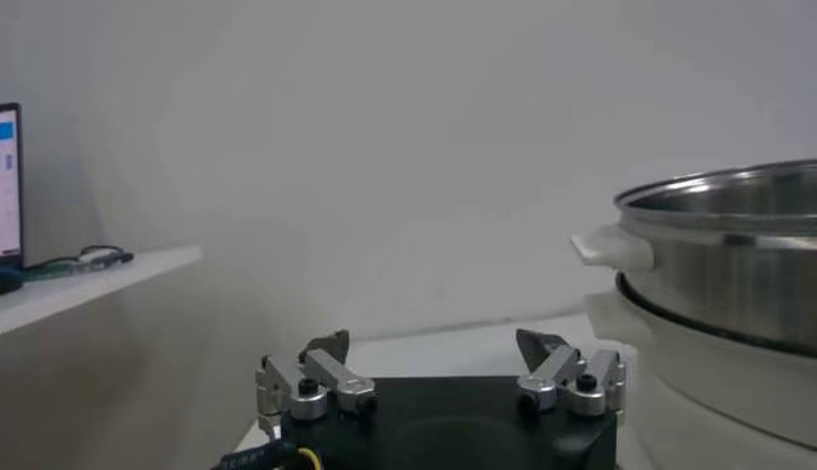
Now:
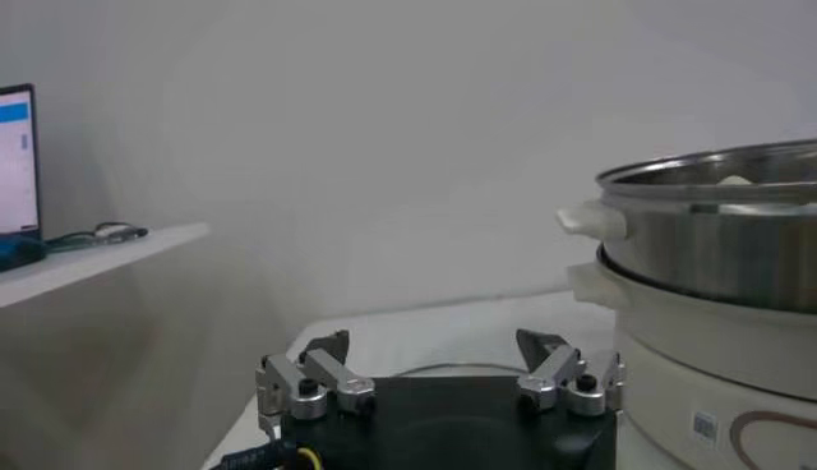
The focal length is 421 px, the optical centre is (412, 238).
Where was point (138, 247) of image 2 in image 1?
[122, 274]
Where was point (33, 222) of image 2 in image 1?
[15, 247]
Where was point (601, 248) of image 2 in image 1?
[621, 276]
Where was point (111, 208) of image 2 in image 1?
[101, 229]
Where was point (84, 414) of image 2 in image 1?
[72, 444]
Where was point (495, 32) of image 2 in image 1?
[498, 44]
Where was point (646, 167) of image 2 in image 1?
[668, 186]
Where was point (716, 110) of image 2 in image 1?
[730, 122]
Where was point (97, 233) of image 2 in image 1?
[81, 258]
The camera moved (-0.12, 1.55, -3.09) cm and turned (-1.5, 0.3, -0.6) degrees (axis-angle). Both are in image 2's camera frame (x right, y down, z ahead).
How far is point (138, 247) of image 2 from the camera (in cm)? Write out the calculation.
Match in image 1: (122, 274)
Lens distortion: small
Corrected for the turn = (122, 274) rotated by (1.5, -0.3, 0.6) degrees = (119, 260)
Shift in x = 119 − 138 = -19 px
Pixels from centre = 119 − 412 = -293 px
Depth = (focal length × move right − pixels from centre × move ahead) ÷ shift = (421 × (-0.12) − (-293) × (-3.09)) ÷ (-19) = (-50.52 − 905.37) ÷ (-19) = -955.89 ÷ (-19) = 50.3 cm
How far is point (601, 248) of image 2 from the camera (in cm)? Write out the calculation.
Match in image 1: (621, 276)
Lens distortion: small
Corrected for the turn = (621, 276) rotated by (1.5, -0.3, 0.6) degrees = (617, 267)
Shift in y = 267 − 248 = 19 px
Pixels from centre = 267 − 238 = 29 px
Depth = (focal length × move down − pixels from centre × move ahead) ÷ shift = (421 × 1.55 − 29 × (-3.09)) ÷ 19 = (652.55 − (-89.61)) ÷ 19 = 742.16 ÷ 19 = 39.1 cm
